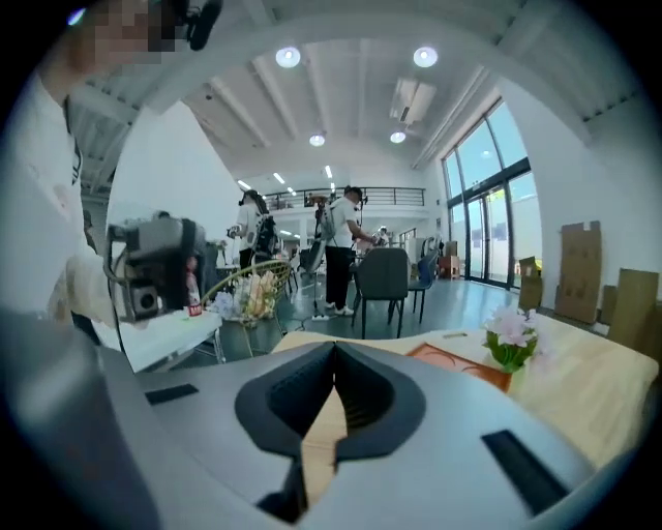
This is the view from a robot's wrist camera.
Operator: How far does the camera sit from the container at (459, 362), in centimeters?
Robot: Around 28.2 centimeters.
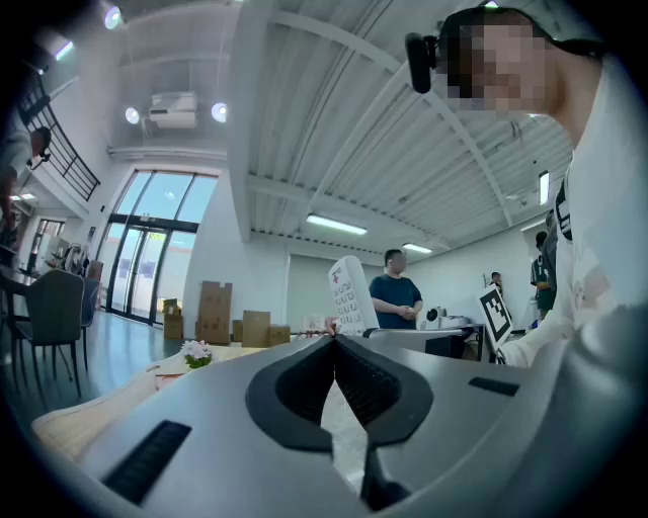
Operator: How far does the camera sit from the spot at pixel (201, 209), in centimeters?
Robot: Around 343.6 centimeters.
